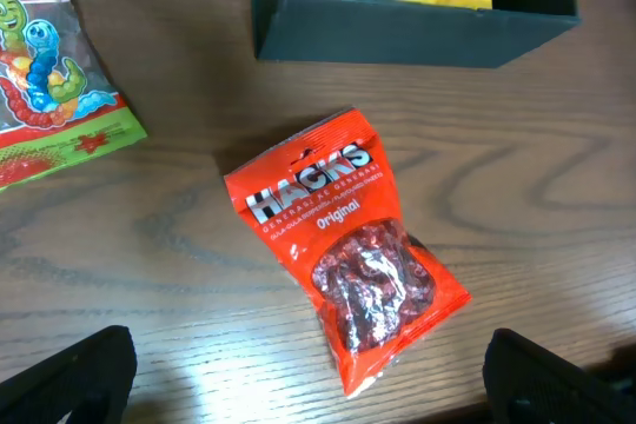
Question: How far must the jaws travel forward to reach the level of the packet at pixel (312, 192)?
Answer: Around 15 centimeters

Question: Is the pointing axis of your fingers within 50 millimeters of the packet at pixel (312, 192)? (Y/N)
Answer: Y

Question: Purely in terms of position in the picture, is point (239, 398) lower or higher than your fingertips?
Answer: Lower

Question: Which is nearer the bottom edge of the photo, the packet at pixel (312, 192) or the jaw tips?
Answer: The jaw tips

